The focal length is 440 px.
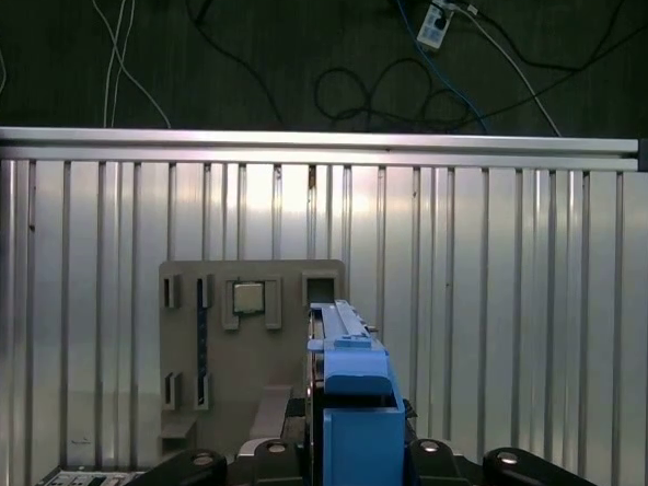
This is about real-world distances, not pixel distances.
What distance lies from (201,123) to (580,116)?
118.8 centimetres

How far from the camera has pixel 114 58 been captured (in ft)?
4.399

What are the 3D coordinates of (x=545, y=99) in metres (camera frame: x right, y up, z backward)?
(0.698, 0.453, -1.375)

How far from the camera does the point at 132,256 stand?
491 millimetres

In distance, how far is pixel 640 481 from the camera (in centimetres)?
50.3

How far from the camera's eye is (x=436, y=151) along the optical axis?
508 millimetres

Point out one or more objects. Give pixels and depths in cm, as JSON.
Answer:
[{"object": "grey fixture tray", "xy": [286, 367], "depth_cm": 48.4}, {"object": "slatted table", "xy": [517, 311], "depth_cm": 50.4}]

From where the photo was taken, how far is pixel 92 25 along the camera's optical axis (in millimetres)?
1345

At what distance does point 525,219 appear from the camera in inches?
19.94

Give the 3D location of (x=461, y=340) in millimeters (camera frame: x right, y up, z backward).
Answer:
(159, -113, -501)

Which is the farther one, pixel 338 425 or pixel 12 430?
pixel 12 430

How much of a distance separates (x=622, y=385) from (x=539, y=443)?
0.392 feet

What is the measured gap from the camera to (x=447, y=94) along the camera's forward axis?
4.481 ft

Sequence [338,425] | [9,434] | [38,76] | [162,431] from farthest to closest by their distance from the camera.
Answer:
[38,76] → [9,434] → [162,431] → [338,425]

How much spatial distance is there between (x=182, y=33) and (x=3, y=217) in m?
1.061

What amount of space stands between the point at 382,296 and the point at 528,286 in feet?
0.559

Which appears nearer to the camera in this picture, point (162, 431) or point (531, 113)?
point (162, 431)

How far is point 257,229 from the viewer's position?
0.496 meters
